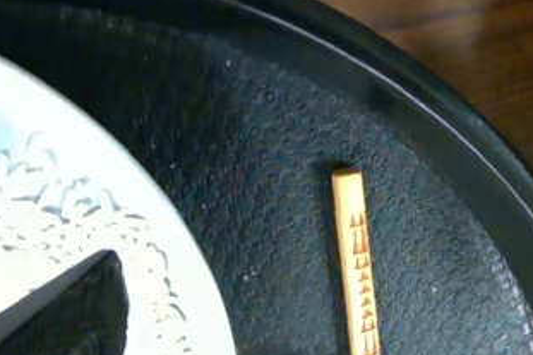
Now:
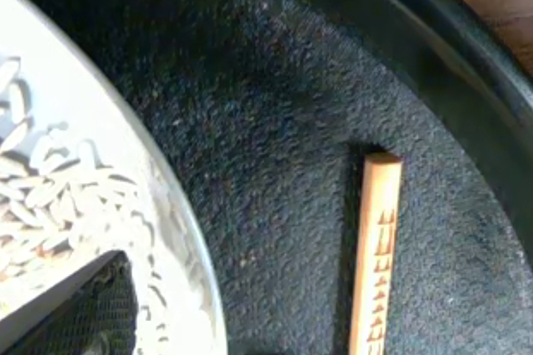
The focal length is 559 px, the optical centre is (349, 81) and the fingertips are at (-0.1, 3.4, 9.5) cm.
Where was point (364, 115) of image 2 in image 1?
[324, 139]
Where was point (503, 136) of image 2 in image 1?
[450, 144]
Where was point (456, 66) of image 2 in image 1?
[395, 88]
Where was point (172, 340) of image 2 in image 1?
[194, 350]
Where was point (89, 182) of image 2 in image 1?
[110, 223]
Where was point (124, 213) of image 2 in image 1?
[140, 245]
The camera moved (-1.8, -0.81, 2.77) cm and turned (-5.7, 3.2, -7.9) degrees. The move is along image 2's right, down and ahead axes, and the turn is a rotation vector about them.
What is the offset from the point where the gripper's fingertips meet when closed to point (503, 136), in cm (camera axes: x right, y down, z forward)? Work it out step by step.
In image 1: (450, 144)
Lens distortion: small
Without the rotation = (450, 144) rotated by (5.7, -3.2, 7.9) degrees = (412, 99)
Parallax in x = 412 - 503 = -91 px
Pixels from centre = 412 - 349 = 63 px
Depth = (focal length * move right - pixels from centre * move ahead) / parallax = (559 * (-1.8) - 63 * 2.77) / (-91) = (-1006.2 - 174.51) / (-91) = -1180.71 / (-91) = 13.0 cm
Right of the camera = (x - centre x) * depth / focal length = (503 - 349) * 13.0 / 559 = 3.6 cm
Down from the camera = (y - centre y) * depth / focal length = (136 - 81) * 13.0 / 559 = 1.3 cm
From the fingertips = (right, down, depth) - fingertips = (3.6, 1.3, 13.0) - (-0.1, 3.4, 9.5) = (3.7, -2.1, 3.5) cm
Would the fingertips close on that exact spot? no
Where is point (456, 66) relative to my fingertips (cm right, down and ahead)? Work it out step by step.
In image 1: (395, 88)
Lens distortion: small
Without the rotation = (395, 88) rotated by (5.7, -3.2, 7.9) degrees = (366, 37)
Parallax in x = 366 - 456 = -90 px
Pixels from centre = 366 - 349 = 17 px
Depth = (focal length * move right - pixels from centre * move ahead) / parallax = (559 * (-1.8) - 17 * 2.77) / (-90) = (-1006.2 - 47.09) / (-90) = -1053.29 / (-90) = 11.7 cm
Right of the camera = (x - centre x) * depth / focal length = (456 - 349) * 11.7 / 559 = 2.2 cm
Down from the camera = (y - centre y) * depth / focal length = (66 - 81) * 11.7 / 559 = -0.3 cm
From the fingertips = (right, down, depth) - fingertips = (2.2, -0.3, 11.7) - (-0.1, 3.4, 9.5) = (2.3, -3.7, 2.2) cm
Would the fingertips close on that exact spot? no
